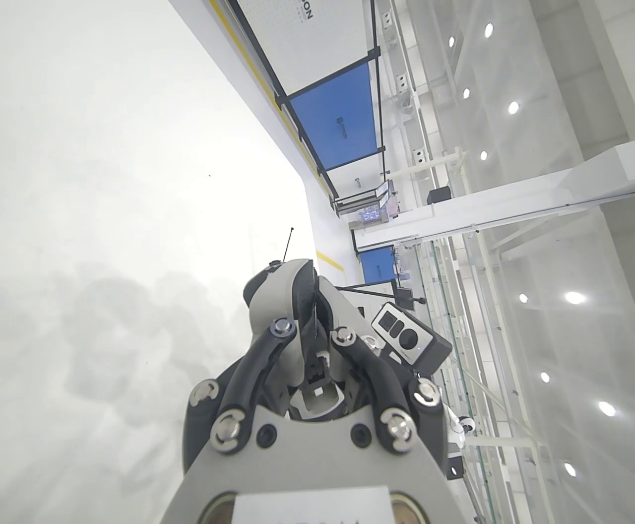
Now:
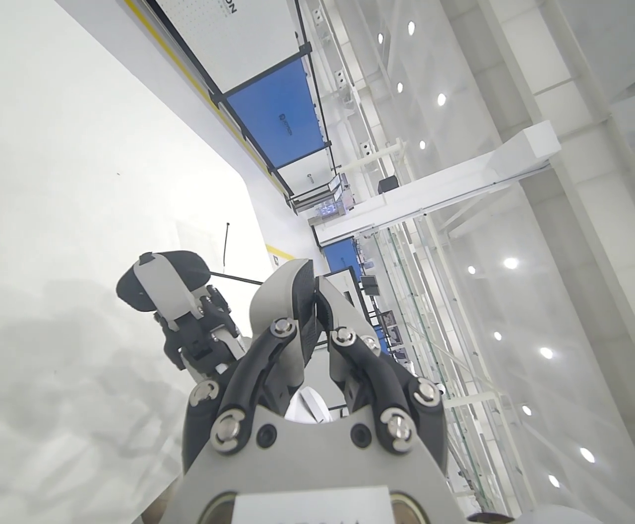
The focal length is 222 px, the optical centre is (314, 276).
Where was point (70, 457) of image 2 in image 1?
[157, 444]
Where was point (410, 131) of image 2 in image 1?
[471, 140]
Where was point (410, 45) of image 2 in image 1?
[484, 49]
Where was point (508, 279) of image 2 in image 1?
[567, 315]
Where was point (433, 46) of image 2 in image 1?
[510, 54]
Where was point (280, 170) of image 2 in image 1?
[329, 172]
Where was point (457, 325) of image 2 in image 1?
[498, 356]
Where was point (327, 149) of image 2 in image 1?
[380, 154]
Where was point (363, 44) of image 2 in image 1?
[431, 48]
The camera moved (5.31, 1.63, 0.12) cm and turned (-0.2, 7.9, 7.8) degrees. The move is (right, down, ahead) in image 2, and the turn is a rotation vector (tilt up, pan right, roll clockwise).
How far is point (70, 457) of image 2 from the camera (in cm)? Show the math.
Match in image 1: (157, 444)
Lens distortion: too large to triangulate
Depth ~ 16.0 cm
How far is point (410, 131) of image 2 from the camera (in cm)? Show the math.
Match in image 1: (471, 140)
Lens distortion: small
Corrected for the turn = (471, 140) rotated by (0.2, -7.9, -7.8) degrees = (411, 133)
Parallax in y = 133 - 131 = 2 px, too small to triangulate
Depth ~ 397.3 cm
